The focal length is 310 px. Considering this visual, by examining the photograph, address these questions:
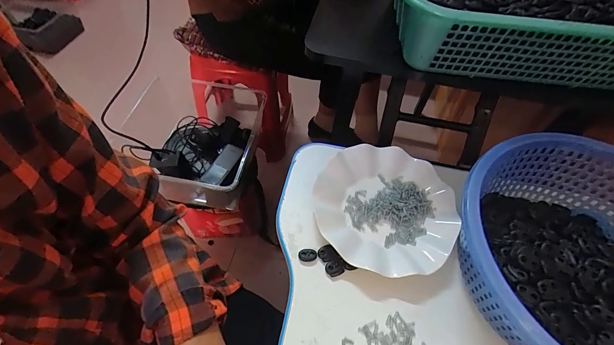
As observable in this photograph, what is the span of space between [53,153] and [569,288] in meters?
0.479

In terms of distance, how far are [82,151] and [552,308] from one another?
44.4cm

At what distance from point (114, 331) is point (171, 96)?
0.717m

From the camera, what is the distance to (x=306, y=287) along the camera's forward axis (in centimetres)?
35.0

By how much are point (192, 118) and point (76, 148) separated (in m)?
0.656

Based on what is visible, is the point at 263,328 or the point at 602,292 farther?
the point at 263,328

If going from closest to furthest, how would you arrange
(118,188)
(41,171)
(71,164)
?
(41,171) → (71,164) → (118,188)

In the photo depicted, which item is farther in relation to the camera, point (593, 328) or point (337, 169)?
point (337, 169)

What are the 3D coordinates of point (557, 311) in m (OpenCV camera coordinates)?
(0.240, 0.133, 0.295)

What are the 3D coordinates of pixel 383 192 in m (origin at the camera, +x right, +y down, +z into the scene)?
(0.106, 0.027, 0.426)

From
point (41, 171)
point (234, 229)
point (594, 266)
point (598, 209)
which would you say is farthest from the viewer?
point (234, 229)

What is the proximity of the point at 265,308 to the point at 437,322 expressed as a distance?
249mm

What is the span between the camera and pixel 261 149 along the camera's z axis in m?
1.226

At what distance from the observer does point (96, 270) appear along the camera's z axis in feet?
1.087

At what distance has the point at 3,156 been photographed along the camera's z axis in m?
0.192

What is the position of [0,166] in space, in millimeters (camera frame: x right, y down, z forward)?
(-189, -4, 190)

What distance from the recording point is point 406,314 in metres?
0.341

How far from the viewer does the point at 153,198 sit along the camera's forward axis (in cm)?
32.8

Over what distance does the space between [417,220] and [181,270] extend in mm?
288

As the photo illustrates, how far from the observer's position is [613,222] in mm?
395

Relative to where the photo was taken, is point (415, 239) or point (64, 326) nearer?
point (64, 326)

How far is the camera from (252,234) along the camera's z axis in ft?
3.430

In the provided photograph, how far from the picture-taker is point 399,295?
35.1 cm
